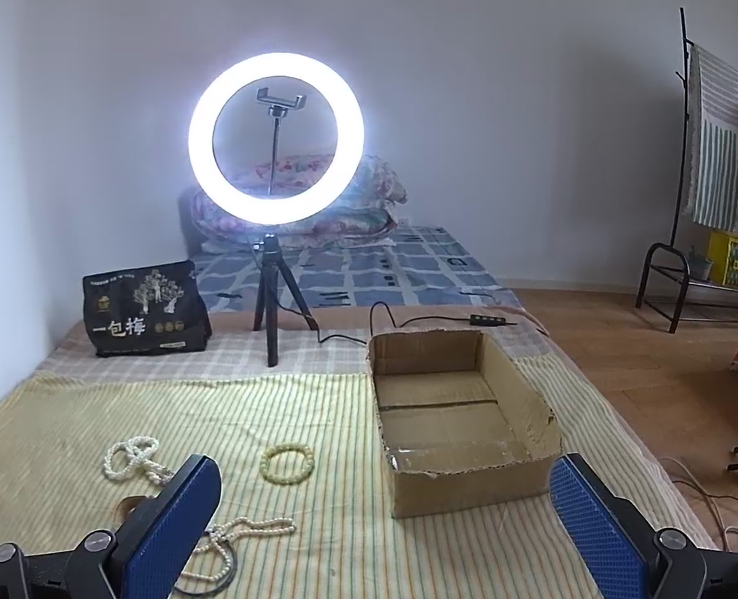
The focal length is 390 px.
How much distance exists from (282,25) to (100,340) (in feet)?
5.268

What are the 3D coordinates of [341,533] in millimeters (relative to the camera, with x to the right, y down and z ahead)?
(-26, 204, 299)

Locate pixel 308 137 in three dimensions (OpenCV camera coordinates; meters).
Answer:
(-0.265, -0.709, 1.599)

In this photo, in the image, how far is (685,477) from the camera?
2.176 feet

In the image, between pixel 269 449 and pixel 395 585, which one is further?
pixel 269 449

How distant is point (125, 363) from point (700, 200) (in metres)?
2.261

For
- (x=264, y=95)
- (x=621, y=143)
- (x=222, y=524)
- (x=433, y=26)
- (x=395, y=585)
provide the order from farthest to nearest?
(x=621, y=143) > (x=433, y=26) > (x=264, y=95) > (x=222, y=524) > (x=395, y=585)

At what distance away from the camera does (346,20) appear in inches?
57.85

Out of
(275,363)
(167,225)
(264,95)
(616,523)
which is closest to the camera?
(616,523)

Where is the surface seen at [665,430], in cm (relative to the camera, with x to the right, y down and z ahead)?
(85.2, 35.3, 84.3)

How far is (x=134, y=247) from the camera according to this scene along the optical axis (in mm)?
973

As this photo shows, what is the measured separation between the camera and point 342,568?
0.266 m

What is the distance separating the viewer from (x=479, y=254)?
6.227 ft

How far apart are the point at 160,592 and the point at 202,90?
171.2cm

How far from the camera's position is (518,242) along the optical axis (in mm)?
1873

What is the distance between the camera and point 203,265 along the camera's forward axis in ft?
3.995

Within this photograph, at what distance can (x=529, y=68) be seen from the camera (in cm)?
154.0

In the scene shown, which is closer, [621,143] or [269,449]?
[269,449]

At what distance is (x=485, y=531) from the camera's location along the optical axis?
295 mm

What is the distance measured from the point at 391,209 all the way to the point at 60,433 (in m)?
1.189

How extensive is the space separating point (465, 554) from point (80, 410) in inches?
21.08

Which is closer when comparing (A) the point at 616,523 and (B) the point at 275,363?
(A) the point at 616,523

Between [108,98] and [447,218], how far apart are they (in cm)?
150.4
